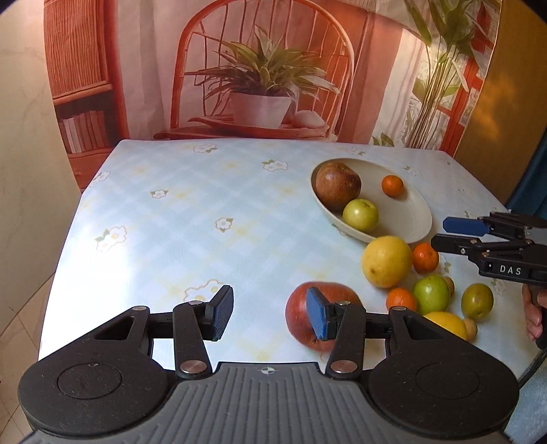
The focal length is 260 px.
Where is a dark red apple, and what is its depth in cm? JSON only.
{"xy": [337, 186], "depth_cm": 29.0}
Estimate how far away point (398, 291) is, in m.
0.217
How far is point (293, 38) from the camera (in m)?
0.403
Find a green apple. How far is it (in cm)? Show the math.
Location: (361, 214)
Endpoints: (345, 205), (378, 224)
Apparent size = √((378 - 345)² + (224 - 205)²) = 38 px
Physical size ≈ 4.3 cm
Depth = focal length · physical size / apparent size = 260 · 4.3 / 38 = 29.4 cm
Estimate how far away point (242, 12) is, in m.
0.349
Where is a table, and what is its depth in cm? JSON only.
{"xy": [191, 212], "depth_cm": 30.2}
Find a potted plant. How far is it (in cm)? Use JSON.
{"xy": [260, 85], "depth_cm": 47.4}
